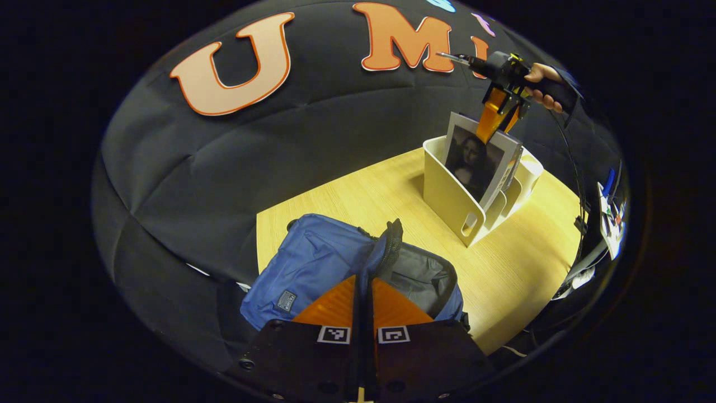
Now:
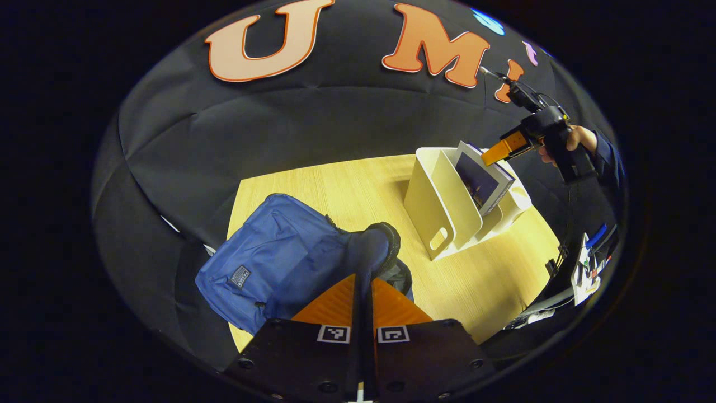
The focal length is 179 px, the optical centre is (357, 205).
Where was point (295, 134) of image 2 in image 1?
[299, 155]
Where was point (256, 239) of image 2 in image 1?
[294, 263]
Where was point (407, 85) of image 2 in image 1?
[393, 83]
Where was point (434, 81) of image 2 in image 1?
[416, 73]
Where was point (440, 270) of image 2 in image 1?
[478, 254]
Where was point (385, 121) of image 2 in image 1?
[381, 123]
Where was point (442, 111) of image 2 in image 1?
[431, 100]
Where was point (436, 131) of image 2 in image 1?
[433, 122]
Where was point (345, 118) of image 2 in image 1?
[343, 129]
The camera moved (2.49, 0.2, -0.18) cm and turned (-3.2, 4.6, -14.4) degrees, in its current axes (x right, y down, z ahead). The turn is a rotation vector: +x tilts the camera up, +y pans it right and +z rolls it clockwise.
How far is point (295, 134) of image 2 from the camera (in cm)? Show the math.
In image 1: (299, 155)
Lens distortion: too large to triangulate
Depth by eye ≈ 47.6 cm
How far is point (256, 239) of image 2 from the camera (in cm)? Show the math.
In image 1: (294, 263)
Lens distortion: too large to triangulate
Depth by eye ≈ 31.9 cm
